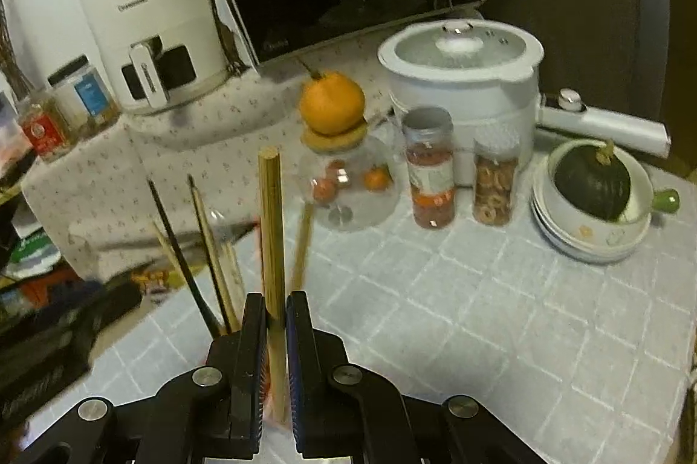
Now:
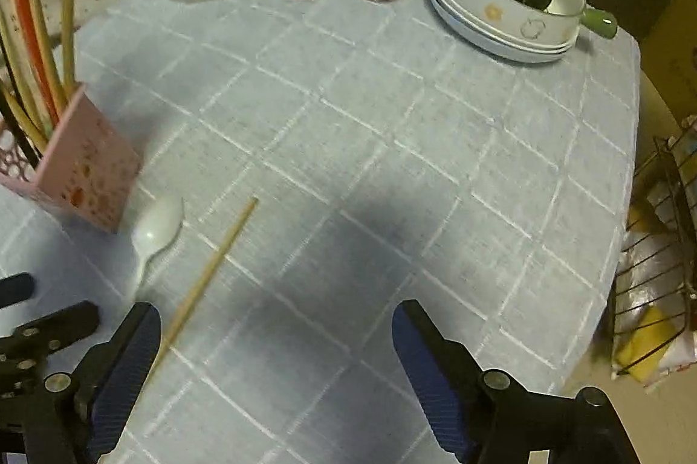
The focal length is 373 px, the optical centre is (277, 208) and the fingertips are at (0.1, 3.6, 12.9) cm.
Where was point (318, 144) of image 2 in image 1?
[460, 364]
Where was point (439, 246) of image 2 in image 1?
[548, 430]
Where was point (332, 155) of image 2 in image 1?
[470, 372]
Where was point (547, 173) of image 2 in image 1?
[627, 354]
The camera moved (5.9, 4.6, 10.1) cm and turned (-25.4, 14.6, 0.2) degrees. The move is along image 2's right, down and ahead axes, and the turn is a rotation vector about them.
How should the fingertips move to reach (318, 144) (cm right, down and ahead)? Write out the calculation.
In image 1: (460, 364)
Lens distortion: too large to triangulate
Depth ≈ 27.9 cm
Right of the camera = (x - centre x) · depth / focal length = (318 - 277) · 27.9 / 373 = 3.1 cm
Down from the camera = (y - centre y) · depth / focal length = (144 - 208) · 27.9 / 373 = -4.8 cm
Offset = (right, down, depth) - fingertips = (3.1, -4.8, 27.9) - (0.1, 3.6, 12.9) = (3.0, -8.4, 15.0) cm
Between the fingers? no
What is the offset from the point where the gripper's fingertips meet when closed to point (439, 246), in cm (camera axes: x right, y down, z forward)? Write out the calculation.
In image 1: (548, 430)
Lens distortion: too large to triangulate
Depth ≈ 23.9 cm
Right of the camera ≈ 11.2 cm
Down from the camera ≈ 2.6 cm
Offset = (right, down, depth) - fingertips = (11.2, 2.6, 23.9) - (0.1, 3.6, 12.9) = (11.1, -1.0, 11.0) cm
Between the fingers? no
